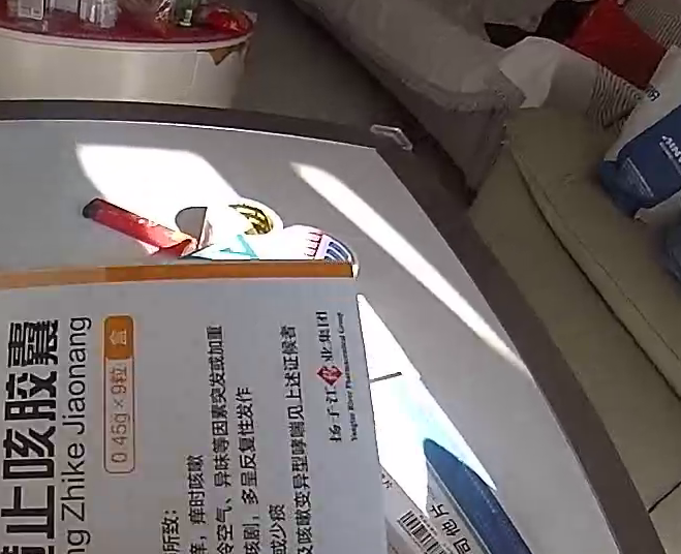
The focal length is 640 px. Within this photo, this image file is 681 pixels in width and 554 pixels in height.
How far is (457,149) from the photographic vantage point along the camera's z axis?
6.215 feet

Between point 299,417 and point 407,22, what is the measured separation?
89.22 inches

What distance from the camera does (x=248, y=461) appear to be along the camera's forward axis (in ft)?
0.310

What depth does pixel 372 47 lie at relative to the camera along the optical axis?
90.50 inches

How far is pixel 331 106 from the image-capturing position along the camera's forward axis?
228.6 cm

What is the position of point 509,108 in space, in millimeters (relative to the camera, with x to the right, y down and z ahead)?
(450, -444, 1560)

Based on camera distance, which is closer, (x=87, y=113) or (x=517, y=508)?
(x=517, y=508)

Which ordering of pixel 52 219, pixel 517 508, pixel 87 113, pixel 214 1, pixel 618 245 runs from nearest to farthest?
pixel 517 508, pixel 52 219, pixel 87 113, pixel 618 245, pixel 214 1

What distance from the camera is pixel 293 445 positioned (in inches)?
3.85

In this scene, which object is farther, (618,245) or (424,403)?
(618,245)

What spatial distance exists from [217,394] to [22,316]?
0.037 m

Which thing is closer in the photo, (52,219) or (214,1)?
(52,219)

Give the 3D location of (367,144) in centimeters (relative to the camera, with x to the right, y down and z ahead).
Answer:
(3.3, -13.8, 65.6)

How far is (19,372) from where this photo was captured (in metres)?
0.094

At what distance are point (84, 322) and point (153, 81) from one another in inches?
56.59

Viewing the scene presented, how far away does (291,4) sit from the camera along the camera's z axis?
11.611 ft

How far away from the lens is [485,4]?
8.274 ft

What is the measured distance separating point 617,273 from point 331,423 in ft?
3.524

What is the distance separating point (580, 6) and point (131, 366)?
7.460ft

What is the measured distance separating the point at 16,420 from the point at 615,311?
3.614 ft

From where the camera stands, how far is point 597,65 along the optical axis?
1.500 meters

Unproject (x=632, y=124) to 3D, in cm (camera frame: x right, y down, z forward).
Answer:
(59.9, -33.2, 116.1)

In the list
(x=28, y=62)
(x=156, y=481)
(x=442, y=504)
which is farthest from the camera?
(x=28, y=62)
